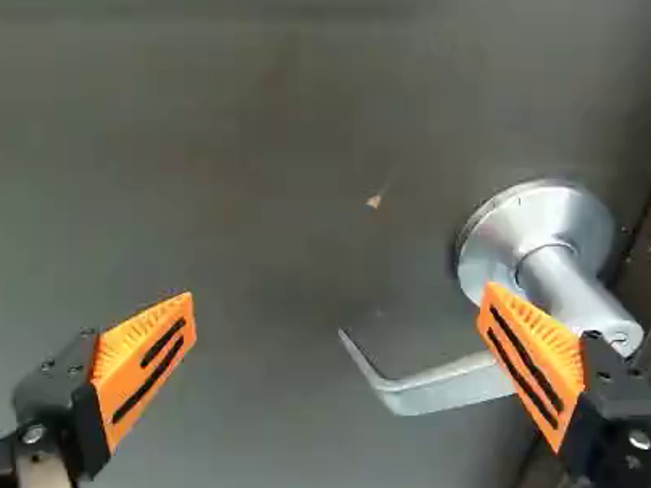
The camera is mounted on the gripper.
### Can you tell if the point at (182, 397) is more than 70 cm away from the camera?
No

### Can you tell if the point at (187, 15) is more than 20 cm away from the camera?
No

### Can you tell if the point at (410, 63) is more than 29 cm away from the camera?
No

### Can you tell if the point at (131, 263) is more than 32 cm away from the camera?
No

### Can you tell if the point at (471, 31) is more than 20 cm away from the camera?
No

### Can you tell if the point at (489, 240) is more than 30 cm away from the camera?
No

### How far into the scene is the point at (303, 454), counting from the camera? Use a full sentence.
Along the camera's viewing axis, the point at (303, 454) is 31.7 cm out.

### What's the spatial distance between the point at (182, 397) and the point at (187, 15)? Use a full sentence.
In the real scene, the point at (182, 397) and the point at (187, 15) are separated by 23.8 cm, point to point.

